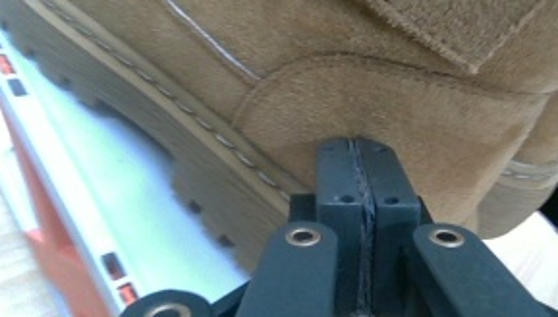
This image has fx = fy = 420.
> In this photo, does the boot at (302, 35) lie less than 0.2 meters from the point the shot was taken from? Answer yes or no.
yes
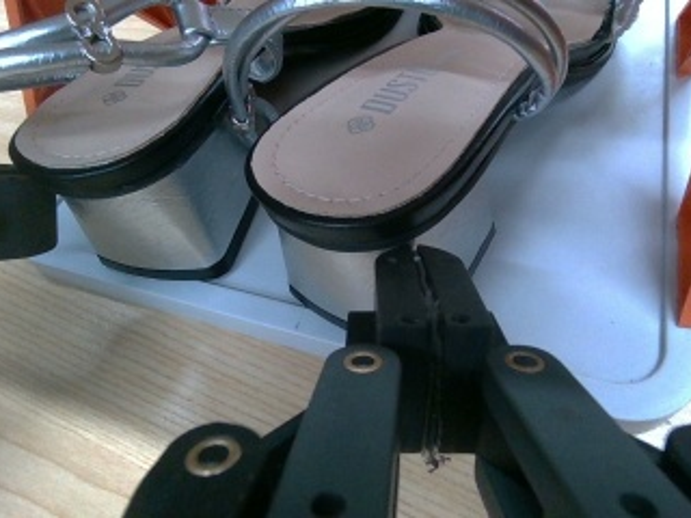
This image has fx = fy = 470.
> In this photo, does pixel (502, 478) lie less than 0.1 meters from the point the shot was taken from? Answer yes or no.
yes
